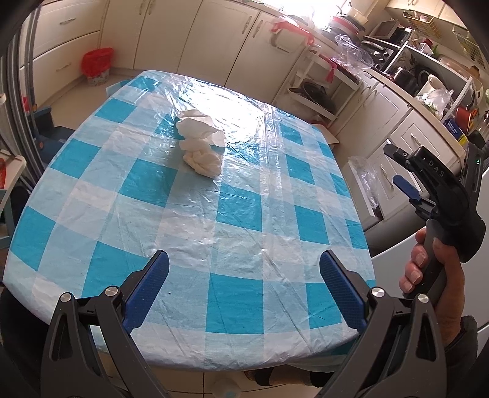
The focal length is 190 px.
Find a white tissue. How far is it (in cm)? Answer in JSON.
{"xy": [199, 132], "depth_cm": 21.6}
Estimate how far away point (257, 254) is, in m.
0.192
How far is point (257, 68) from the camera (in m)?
1.034
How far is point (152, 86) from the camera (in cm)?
29.5
